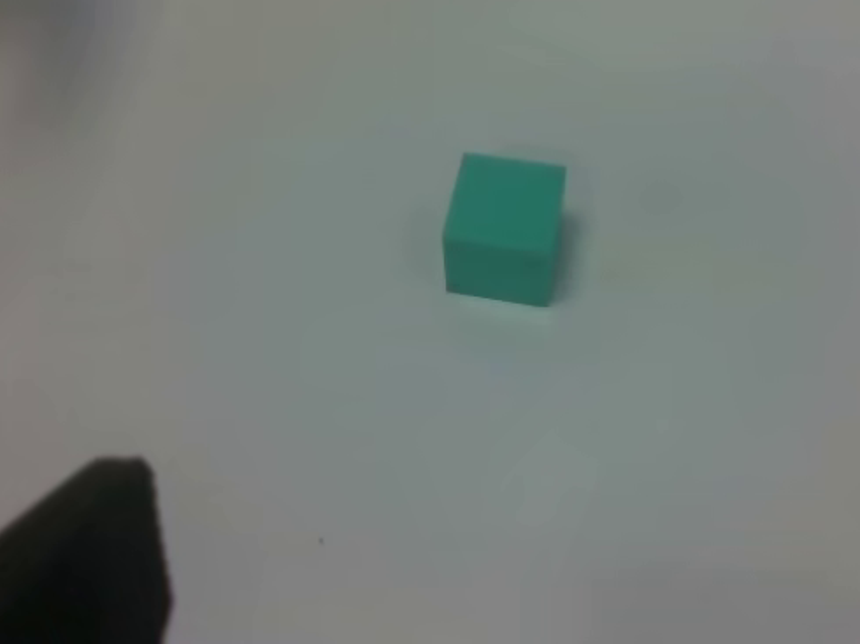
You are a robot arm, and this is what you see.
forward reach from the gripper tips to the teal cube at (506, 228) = 26 centimetres
